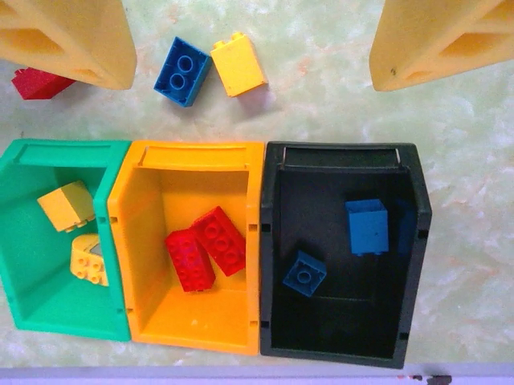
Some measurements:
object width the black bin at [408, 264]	0.119 metres
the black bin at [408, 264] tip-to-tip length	0.182 metres
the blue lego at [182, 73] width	0.035 metres
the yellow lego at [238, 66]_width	0.034 metres
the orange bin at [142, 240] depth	0.287 metres
